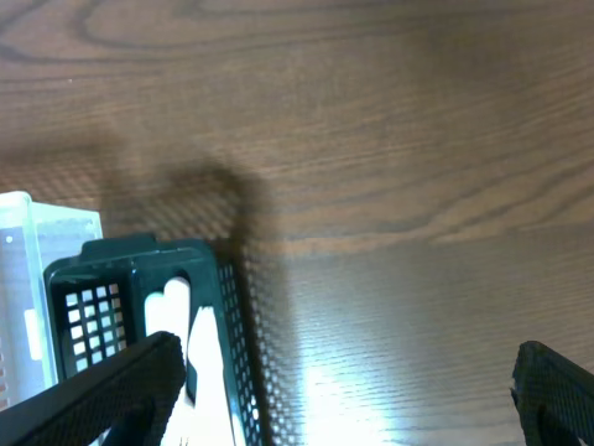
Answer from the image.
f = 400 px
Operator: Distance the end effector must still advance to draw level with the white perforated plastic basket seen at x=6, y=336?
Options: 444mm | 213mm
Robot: 213mm
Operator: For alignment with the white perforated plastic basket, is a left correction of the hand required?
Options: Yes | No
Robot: Yes
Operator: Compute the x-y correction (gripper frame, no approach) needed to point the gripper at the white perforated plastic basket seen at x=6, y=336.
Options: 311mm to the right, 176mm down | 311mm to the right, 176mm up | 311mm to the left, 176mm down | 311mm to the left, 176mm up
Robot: 311mm to the left, 176mm down
